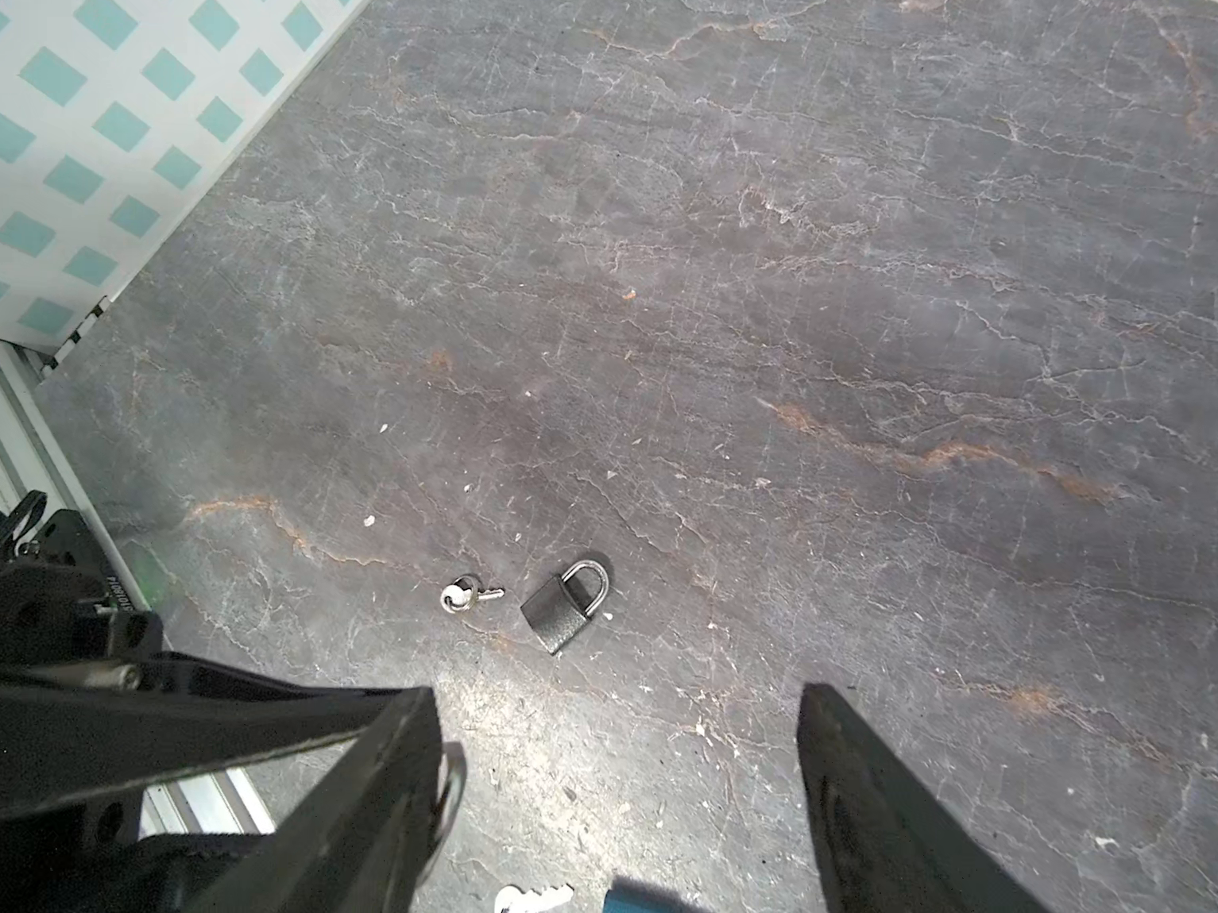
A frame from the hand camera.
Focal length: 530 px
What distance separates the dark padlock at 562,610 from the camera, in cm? The camera sees the dark padlock at 562,610 at a depth of 29.8 cm.
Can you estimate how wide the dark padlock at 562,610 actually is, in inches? The dark padlock at 562,610 is roughly 1.3 in across.
